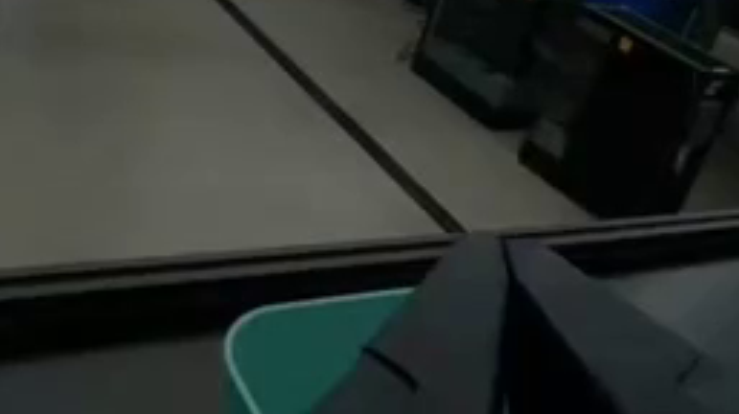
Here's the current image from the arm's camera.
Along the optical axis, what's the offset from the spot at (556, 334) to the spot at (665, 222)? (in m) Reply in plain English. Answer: From the camera, the spot at (665, 222) is more distant than the spot at (556, 334) by 0.53 m.
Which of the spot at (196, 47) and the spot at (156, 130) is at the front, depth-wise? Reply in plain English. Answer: Between the spot at (196, 47) and the spot at (156, 130), the one that comes first in depth is the spot at (156, 130).
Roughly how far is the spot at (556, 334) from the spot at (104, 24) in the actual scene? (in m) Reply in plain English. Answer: Measured in 3D, the distance from the spot at (556, 334) to the spot at (104, 24) is 3.01 m.
